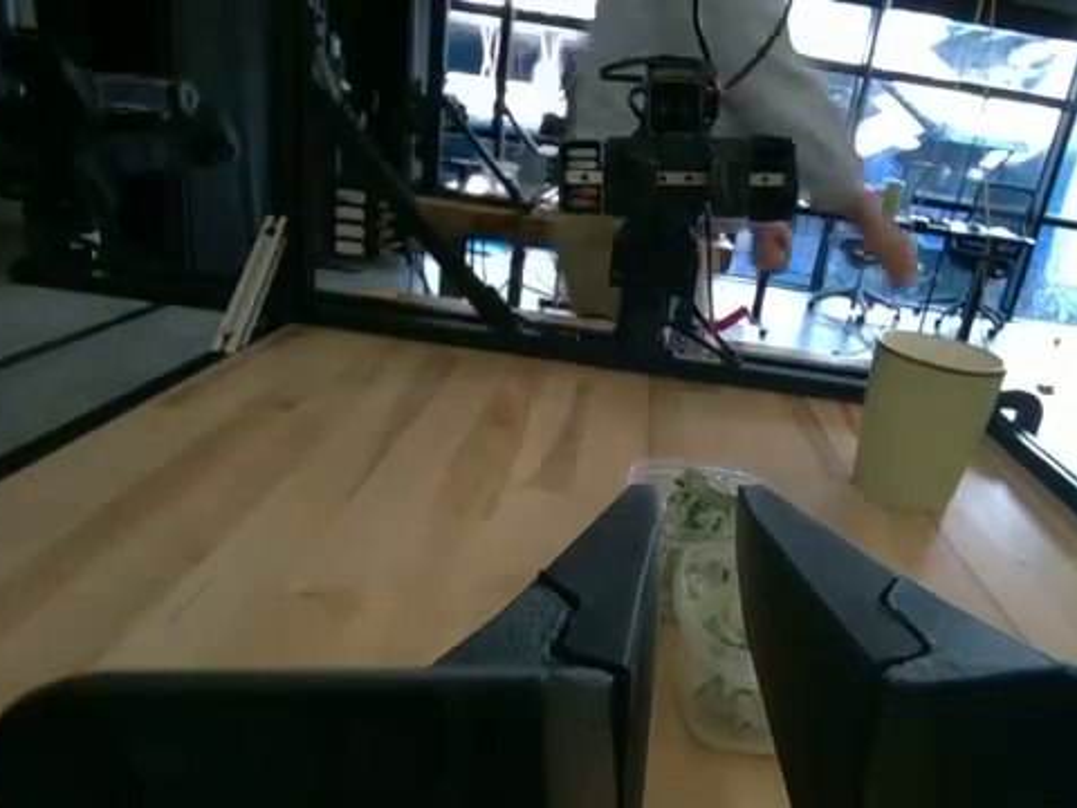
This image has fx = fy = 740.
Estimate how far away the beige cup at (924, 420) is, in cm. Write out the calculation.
True size: about 13.3 cm
Edges: (902, 511), (945, 339)
Size in pixels = sqrt((945 - 902)^2 + (511 - 339)^2) = 177 px
Distance = focal length * true size / size in pixels = 740 * 13.3 / 177 = 55.6 cm
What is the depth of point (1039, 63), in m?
4.027
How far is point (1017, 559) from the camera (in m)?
0.502
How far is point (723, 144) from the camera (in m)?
0.566
